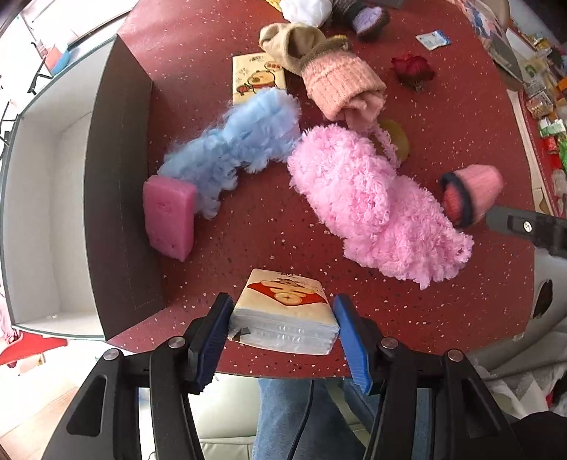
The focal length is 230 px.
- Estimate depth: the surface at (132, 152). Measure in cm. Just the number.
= 18.7
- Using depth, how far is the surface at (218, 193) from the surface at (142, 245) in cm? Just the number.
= 9.0
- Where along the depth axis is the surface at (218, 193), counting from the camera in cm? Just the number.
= 21.6
